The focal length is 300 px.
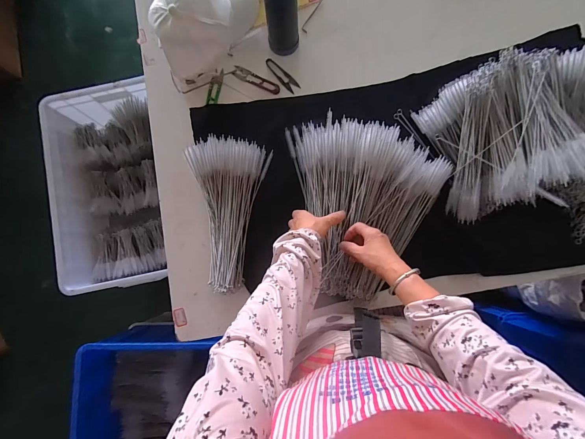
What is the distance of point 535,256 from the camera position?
631 mm

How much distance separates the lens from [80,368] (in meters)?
0.820

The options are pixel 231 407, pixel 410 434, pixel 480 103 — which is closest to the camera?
pixel 410 434

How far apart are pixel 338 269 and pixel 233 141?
338 mm

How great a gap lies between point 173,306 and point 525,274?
0.757 metres

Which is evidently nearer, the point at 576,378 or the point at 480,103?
the point at 480,103

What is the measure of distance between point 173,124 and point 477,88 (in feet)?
2.021

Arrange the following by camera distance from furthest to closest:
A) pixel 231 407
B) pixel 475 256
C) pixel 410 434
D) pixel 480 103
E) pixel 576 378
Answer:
pixel 576 378
pixel 475 256
pixel 480 103
pixel 231 407
pixel 410 434

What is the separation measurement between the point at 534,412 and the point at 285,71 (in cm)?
69.6

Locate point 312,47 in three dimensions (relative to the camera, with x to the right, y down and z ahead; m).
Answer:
(0.047, -0.402, 0.694)

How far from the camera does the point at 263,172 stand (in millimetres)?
640

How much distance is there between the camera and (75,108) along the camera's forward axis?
94.7 centimetres

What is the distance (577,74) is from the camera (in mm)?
559

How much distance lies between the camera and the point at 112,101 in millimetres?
928

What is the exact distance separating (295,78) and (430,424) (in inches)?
26.11

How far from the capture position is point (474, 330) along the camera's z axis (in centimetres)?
35.6

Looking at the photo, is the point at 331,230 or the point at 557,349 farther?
the point at 557,349

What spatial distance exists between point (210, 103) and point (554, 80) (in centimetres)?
69.4

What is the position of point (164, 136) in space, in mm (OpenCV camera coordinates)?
(-282, -182, 652)

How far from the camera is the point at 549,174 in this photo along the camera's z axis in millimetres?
507

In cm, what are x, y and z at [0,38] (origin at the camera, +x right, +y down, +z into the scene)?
(-127.6, -79.1, 129.3)

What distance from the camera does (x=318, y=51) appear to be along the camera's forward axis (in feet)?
2.288

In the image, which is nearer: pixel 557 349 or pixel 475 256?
pixel 475 256
